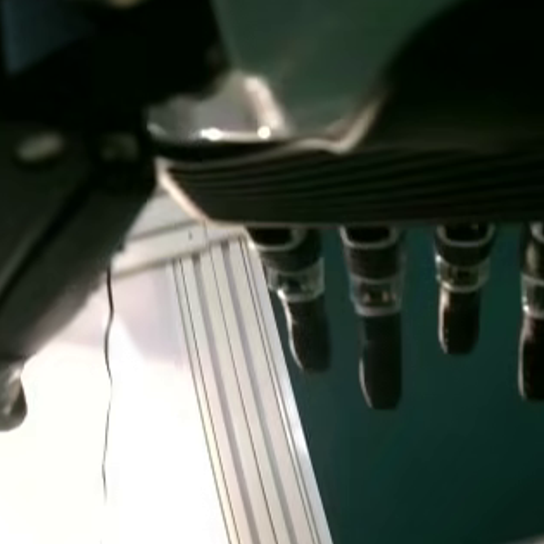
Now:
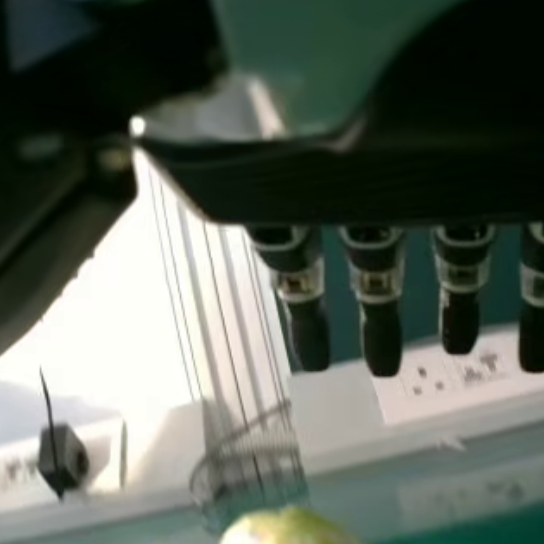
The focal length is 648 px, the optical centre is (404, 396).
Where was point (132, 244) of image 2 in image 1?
[187, 478]
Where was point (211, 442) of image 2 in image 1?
out of view
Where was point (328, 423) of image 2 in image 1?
out of view
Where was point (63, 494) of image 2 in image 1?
out of view
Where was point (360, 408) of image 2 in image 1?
out of view
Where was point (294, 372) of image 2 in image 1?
out of view
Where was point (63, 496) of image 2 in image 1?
out of view
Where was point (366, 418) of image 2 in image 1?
out of view
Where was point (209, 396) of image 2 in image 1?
out of view
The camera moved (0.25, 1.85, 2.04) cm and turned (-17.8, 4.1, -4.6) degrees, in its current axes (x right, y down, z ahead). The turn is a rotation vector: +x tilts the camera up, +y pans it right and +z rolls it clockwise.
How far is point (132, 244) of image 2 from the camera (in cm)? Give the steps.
Same point in image 1: (187, 478)
Lens distortion: too large to triangulate
Estimated depth ≈ 67.2 cm
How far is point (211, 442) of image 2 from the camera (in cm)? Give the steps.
Same point in image 1: out of view, so can't triangulate
Estimated depth ≈ 63.8 cm
